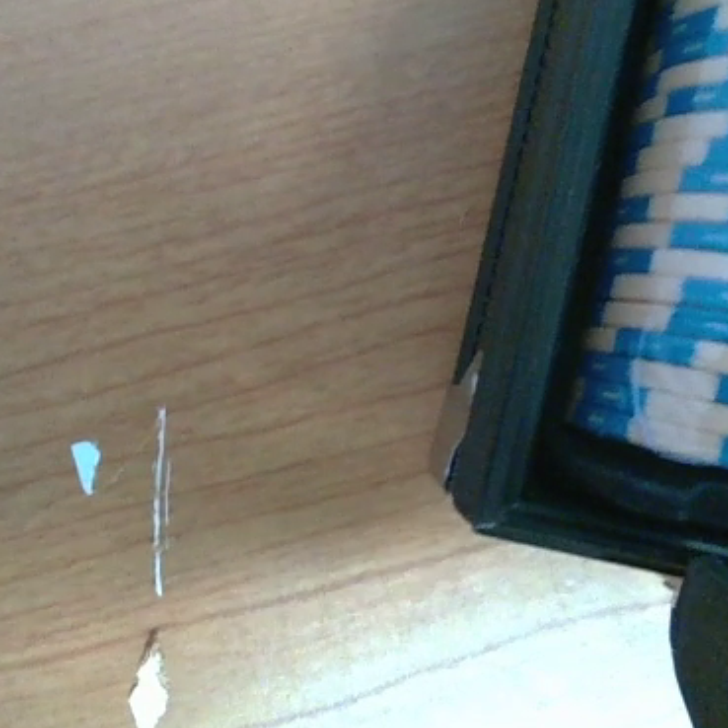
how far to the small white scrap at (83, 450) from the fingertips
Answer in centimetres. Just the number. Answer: 4.7
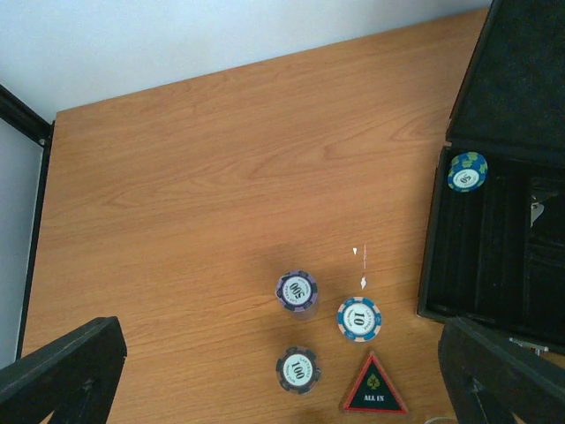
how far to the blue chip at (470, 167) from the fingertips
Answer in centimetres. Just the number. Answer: 37.4
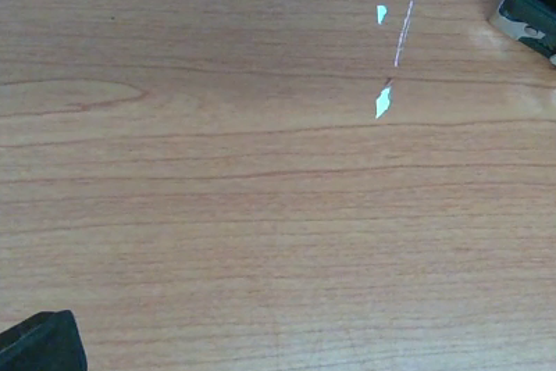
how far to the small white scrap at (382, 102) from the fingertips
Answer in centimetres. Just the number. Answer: 14.9
